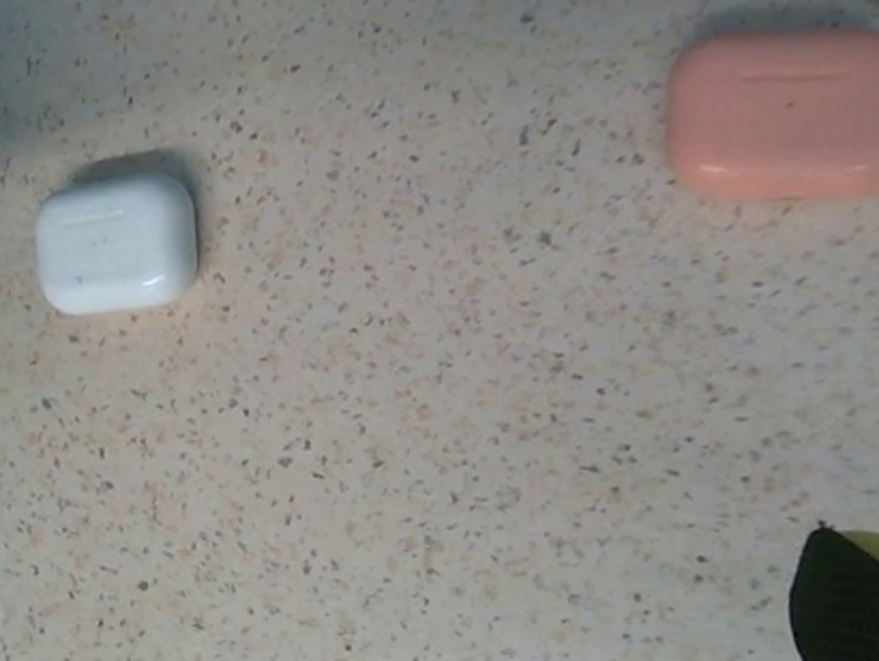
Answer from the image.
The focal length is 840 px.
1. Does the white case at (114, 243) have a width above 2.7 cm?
Yes.
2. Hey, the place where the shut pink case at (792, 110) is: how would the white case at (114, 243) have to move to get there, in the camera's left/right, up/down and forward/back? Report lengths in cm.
Right 19.1 cm; up 3.2 cm; back 6.7 cm.
